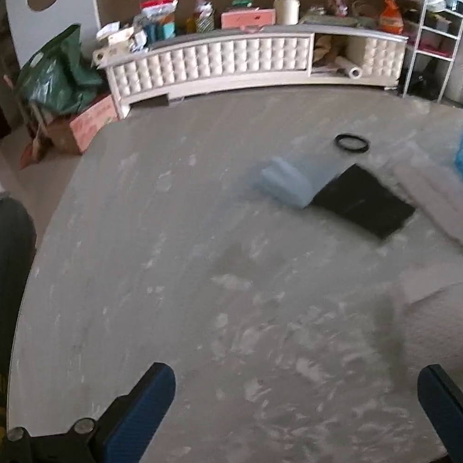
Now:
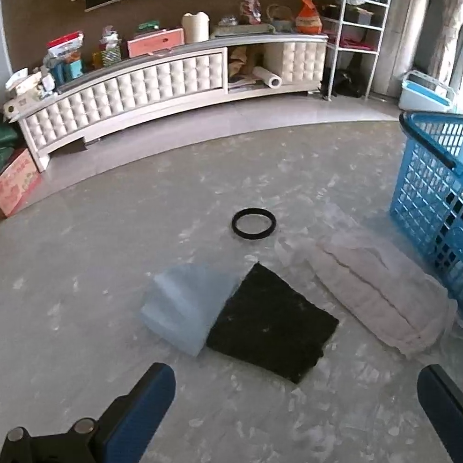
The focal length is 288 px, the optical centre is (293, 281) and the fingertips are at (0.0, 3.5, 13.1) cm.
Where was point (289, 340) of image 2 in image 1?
[377, 211]
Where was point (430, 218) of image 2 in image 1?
out of view
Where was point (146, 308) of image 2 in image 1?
[265, 171]
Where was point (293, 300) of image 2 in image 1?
[381, 189]
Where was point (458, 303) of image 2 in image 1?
out of view
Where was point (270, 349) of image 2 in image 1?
[363, 213]
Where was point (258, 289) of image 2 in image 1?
[355, 176]
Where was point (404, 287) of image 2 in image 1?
out of view
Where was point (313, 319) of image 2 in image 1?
[396, 203]
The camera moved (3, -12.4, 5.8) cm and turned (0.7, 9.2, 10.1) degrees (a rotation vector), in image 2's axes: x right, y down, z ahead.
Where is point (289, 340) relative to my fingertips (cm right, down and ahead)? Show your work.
Match in image 1: (377, 211)
Lens distortion: small
With the camera's turn undone = (377, 211) rotated by (-0.7, -9.2, -10.1) degrees = (316, 207)
Parallax in y = 207 - 340 = -133 px
Pixels from centre = 207 - 281 = -74 px
Depth = (focal length * move down - pixels from centre * move ahead) / parallax = (288 * (-12.4) - (-74) * 5.8) / (-133) = (-3571.2 - (-429.2)) / (-133) = -3142 / (-133) = 23.6 cm
Right of the camera = (x - centre x) * depth / focal length = (289 - 293) * 23.6 / 288 = -0.3 cm
Down from the camera = (y - centre y) * depth / focal length = (340 - 281) * 23.6 / 288 = 4.8 cm
From the fingertips = (right, down, depth) - fingertips = (-0.3, 4.8, 23.6) - (0.0, 3.5, 13.1) = (-0.3, 1.3, 10.5) cm
Between the fingers? no
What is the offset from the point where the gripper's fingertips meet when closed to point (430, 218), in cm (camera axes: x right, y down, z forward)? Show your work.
Match in image 1: out of view, so can't triangulate
Depth by eye: about 25.2 cm
Right of the camera: about 13.3 cm
Down from the camera: about -6.1 cm
From the fingertips = (right, down, depth) - fingertips = (13.3, -6.1, 25.2) - (0.0, 3.5, 13.1) = (13.3, -9.6, 12.1) cm
Between the fingers? no
